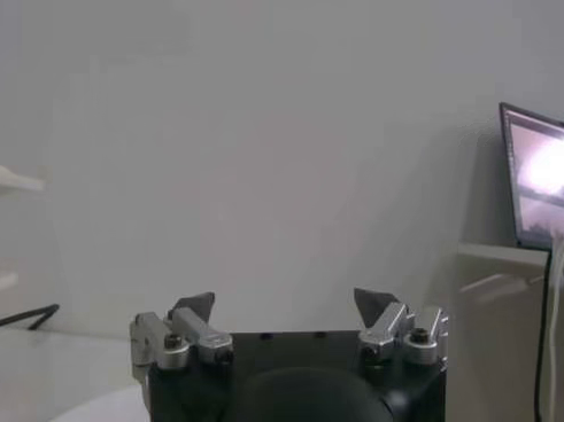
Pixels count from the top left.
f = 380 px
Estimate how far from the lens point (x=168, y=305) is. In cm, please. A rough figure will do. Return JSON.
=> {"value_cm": 53}
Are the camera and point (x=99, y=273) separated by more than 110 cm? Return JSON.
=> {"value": false}
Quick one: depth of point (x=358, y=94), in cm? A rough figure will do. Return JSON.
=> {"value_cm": 62}
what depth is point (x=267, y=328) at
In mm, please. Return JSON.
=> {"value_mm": 561}
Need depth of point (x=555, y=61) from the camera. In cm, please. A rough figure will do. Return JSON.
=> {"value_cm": 74}
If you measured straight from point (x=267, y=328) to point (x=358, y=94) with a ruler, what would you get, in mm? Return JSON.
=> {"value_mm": 396}
